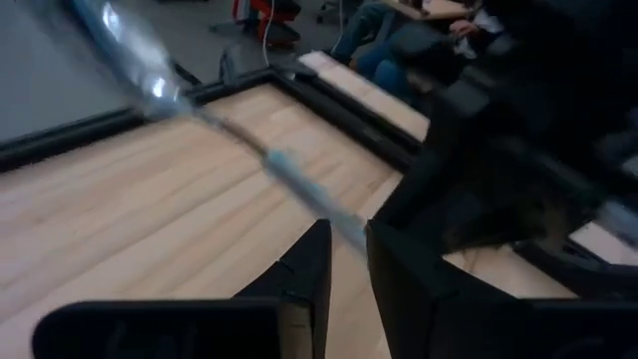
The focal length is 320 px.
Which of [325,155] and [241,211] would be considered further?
[325,155]

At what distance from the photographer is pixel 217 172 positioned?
1.185ft

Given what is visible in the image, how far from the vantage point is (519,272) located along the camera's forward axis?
0.390 m

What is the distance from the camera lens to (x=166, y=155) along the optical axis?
358 millimetres

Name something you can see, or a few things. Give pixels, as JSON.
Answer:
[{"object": "table", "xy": [431, 9]}, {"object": "silver bowl", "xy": [131, 50]}]

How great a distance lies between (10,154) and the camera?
11.28 inches

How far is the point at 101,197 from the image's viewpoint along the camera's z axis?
0.297m

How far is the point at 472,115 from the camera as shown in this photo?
126 millimetres

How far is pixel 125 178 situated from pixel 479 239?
0.322 m

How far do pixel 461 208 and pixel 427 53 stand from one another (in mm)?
79

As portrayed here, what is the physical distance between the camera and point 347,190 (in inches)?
15.80

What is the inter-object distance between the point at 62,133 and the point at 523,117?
39.1 cm

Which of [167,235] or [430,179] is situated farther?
[167,235]

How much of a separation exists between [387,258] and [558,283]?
43.1cm

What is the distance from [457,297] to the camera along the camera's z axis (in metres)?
0.059

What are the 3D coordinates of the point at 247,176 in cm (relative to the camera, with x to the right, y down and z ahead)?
(-8.4, -0.8, 36.9)

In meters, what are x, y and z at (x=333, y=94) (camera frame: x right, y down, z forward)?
(0.020, -0.144, 0.523)

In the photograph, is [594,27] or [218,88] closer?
[594,27]
